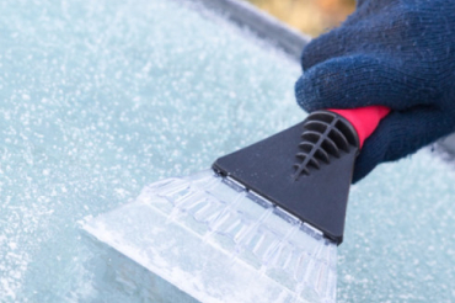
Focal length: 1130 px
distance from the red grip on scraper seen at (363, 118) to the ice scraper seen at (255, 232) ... 2.5 inches
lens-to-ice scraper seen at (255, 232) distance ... 16.7 inches
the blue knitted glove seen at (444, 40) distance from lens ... 17.3 inches
